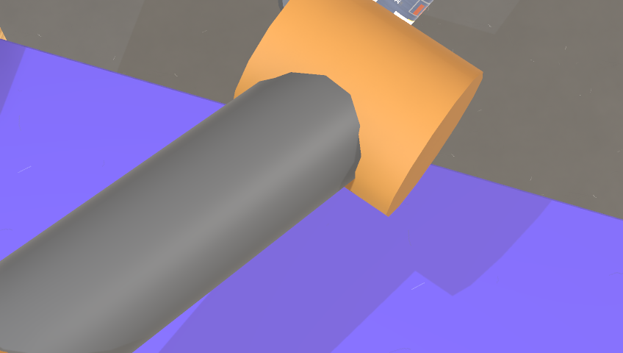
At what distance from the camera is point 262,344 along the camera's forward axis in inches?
50.88

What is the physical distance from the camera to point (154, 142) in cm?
134.5

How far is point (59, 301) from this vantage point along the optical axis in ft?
2.29

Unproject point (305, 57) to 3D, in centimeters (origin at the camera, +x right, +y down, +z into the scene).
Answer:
(-0.4, -6.8, 81.1)

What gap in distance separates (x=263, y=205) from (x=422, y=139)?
10.1 centimetres

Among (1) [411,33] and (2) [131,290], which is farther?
(1) [411,33]

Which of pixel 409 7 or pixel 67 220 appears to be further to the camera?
pixel 409 7

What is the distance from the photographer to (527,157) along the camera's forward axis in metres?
1.99

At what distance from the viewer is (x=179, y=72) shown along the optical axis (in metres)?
2.01

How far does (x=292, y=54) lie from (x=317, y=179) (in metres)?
0.08

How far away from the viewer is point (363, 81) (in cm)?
80.6

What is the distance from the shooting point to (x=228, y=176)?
0.76 metres

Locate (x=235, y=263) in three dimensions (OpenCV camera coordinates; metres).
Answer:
(-0.041, 0.047, 0.768)

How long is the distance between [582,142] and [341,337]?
0.81 meters

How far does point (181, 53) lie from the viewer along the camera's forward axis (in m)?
2.02

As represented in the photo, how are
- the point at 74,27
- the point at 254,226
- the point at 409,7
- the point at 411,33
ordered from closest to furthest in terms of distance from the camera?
the point at 254,226
the point at 411,33
the point at 409,7
the point at 74,27

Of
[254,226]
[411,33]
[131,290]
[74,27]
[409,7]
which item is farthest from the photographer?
[74,27]

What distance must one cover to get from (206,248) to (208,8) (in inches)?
52.30

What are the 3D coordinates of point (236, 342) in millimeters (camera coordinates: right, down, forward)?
(-69, 152, 1293)

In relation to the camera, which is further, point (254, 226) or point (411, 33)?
point (411, 33)

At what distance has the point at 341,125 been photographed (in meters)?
0.80

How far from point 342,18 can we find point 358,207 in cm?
52.6

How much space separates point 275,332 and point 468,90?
520 millimetres
